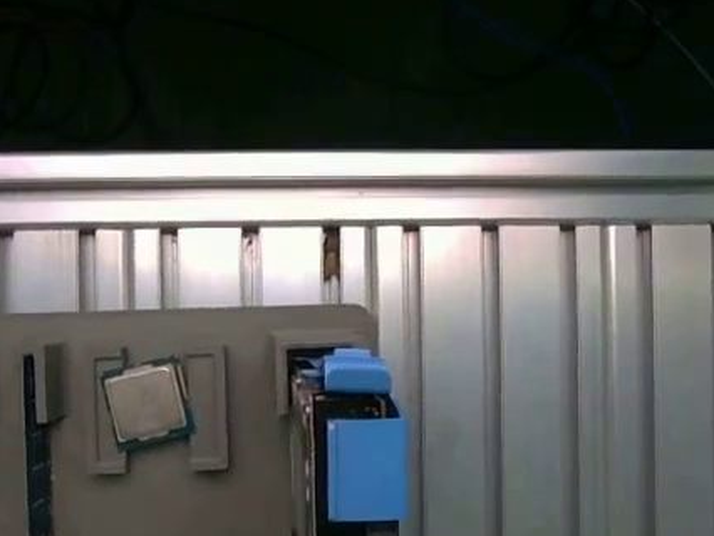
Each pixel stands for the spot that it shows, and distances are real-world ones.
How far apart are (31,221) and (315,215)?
0.140 meters

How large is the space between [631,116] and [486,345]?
1.028m

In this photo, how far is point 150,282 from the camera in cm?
32.1

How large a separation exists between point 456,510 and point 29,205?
0.260 meters

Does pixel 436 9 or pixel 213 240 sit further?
pixel 436 9

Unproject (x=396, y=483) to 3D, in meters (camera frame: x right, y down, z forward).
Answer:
(0.010, 0.055, 0.167)

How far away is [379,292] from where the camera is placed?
0.332m

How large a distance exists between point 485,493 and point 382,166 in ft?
0.563

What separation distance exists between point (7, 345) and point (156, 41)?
96.7cm

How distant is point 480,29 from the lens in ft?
3.968

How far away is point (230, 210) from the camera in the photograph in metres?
0.328

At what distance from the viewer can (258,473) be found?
31.0 centimetres

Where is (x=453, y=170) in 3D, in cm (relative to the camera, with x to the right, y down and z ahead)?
(4.8, -4.8, 33.9)

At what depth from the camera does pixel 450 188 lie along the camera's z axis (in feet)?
1.120

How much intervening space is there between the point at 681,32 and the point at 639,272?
42.62 inches

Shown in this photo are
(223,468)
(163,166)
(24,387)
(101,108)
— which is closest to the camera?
(24,387)

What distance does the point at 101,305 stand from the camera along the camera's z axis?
0.317m

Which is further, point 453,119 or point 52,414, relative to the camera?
point 453,119

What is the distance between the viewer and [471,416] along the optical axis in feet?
1.089

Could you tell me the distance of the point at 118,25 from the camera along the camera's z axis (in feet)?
3.773

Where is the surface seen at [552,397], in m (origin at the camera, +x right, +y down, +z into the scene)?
(0.099, 0.066, 0.337)

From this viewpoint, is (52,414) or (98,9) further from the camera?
(98,9)

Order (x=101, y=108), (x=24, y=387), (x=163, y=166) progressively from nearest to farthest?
1. (x=24, y=387)
2. (x=163, y=166)
3. (x=101, y=108)
